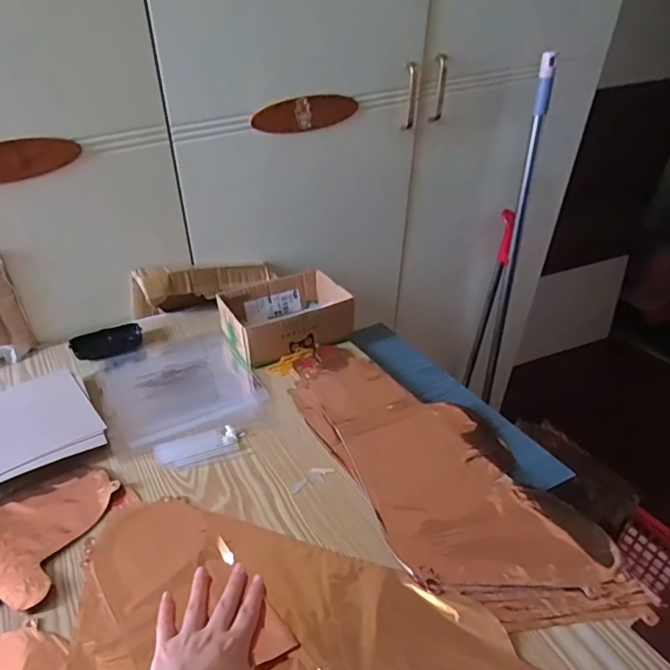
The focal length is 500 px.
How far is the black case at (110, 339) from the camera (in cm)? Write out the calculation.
Edge pixels: (69, 347), (142, 331)
Real span: about 12.2 cm
Span in the image = sqrt((142 - 69)^2 + (347 - 331)^2) = 75 px
Distance from the camera = focal length * real span / span in the image = 500 * 12.2 / 75 = 81.3 cm
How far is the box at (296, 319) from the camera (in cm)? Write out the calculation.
Edge pixels: (224, 334), (354, 299)
Real span: about 21.2 cm
Span in the image = sqrt((354 - 224)^2 + (334 - 299)^2) = 135 px
Distance from the camera = focal length * real span / span in the image = 500 * 21.2 / 135 = 78.5 cm
